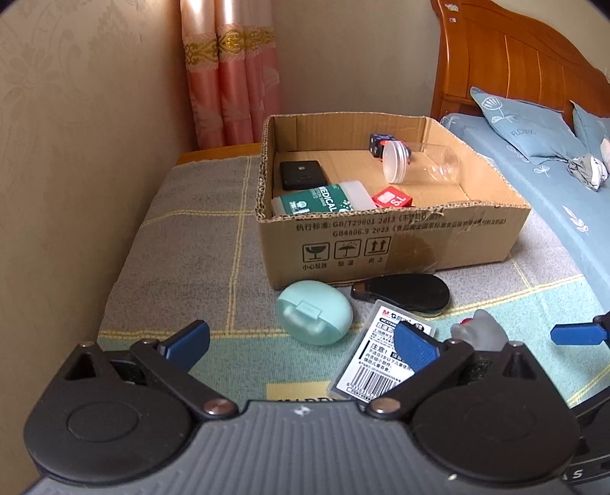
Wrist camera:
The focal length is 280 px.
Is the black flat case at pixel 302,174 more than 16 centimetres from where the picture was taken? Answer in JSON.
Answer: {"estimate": true}
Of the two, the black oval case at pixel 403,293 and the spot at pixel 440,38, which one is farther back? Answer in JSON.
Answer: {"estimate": "spot at pixel 440,38"}
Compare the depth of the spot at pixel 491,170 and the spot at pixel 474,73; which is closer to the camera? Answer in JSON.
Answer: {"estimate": "spot at pixel 491,170"}
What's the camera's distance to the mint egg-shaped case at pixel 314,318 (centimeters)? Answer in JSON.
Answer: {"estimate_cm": 20.1}
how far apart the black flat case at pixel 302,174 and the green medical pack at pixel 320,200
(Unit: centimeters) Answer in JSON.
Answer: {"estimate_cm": 9.8}
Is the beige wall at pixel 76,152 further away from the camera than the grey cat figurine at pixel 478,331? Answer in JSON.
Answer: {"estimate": true}
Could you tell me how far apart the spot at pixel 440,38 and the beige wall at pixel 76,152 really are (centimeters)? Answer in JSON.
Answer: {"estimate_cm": 131.7}
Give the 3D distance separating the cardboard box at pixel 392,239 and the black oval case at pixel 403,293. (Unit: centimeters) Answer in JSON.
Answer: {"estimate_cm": 4.7}
